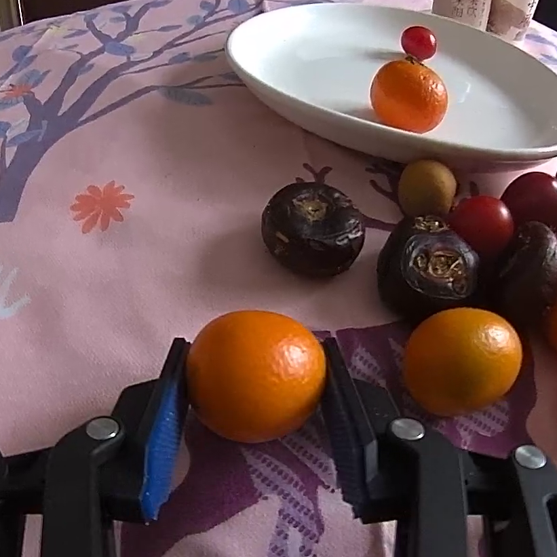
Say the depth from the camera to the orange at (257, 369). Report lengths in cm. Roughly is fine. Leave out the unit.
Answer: 10
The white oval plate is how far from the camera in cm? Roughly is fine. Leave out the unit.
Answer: 30
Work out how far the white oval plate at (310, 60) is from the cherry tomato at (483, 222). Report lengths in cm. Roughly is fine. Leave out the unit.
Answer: 20
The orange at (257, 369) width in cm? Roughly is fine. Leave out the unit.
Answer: 3
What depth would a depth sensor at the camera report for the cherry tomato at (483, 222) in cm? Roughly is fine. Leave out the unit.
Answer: 15
